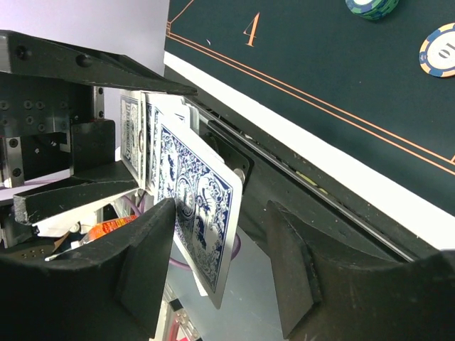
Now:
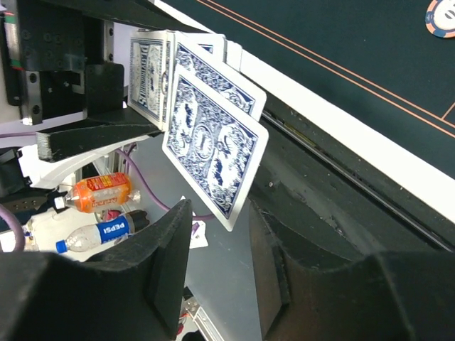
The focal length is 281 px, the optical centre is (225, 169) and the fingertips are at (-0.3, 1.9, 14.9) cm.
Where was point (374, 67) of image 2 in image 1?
[373, 109]
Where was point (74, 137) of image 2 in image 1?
[53, 198]
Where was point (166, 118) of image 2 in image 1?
[143, 176]
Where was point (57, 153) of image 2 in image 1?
[35, 215]
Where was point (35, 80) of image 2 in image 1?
[16, 145]
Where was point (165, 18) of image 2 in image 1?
[143, 77]
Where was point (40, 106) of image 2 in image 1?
[21, 169]
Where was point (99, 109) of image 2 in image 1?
[87, 165]
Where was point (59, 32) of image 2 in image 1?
[40, 98]
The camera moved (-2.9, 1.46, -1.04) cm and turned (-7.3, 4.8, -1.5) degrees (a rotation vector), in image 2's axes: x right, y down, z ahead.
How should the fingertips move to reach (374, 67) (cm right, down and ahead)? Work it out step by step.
In image 1: (373, 109)
Lens distortion: small
Corrected for the turn = (373, 109) rotated by (7.3, -4.8, 1.5) degrees = (351, 77)
Parallax in x = 351 - 374 = -23 px
Pixels from centre = 351 - 225 = 126 px
Depth = (focal length · move right - pixels from centre · move ahead) / parallax = (281 · (-2.9) - 126 · (-1.04)) / (-23) = (-814.9 - (-131.04)) / (-23) = -683.86 / (-23) = 29.7 cm
Right of the camera ≈ 15.9 cm
Down from the camera ≈ -10.9 cm
From the fingertips = (right, down, depth) - fingertips = (15.9, -10.9, 29.7) - (-0.3, 1.9, 14.9) = (16.2, -12.8, 14.8) cm
Would the fingertips close on that exact spot? no
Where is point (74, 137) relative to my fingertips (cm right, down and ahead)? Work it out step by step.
In image 1: (53, 198)
Lens distortion: small
Corrected for the turn = (53, 198) rotated by (7.3, -4.8, 1.5) degrees = (19, 158)
Parallax in x = 19 - 74 = -55 px
Pixels from centre = 19 - 225 = -206 px
Depth = (focal length · move right - pixels from centre · move ahead) / parallax = (281 · (-2.9) - (-206) · (-1.04)) / (-55) = (-814.9 - 214.24) / (-55) = -1029.14 / (-55) = 18.7 cm
Right of the camera ≈ -10.2 cm
Down from the camera ≈ -2.2 cm
From the fingertips = (right, down, depth) - fingertips = (-10.2, -2.2, 18.7) - (-0.3, 1.9, 14.9) = (-9.9, -4.1, 3.8) cm
Would the fingertips close on that exact spot? no
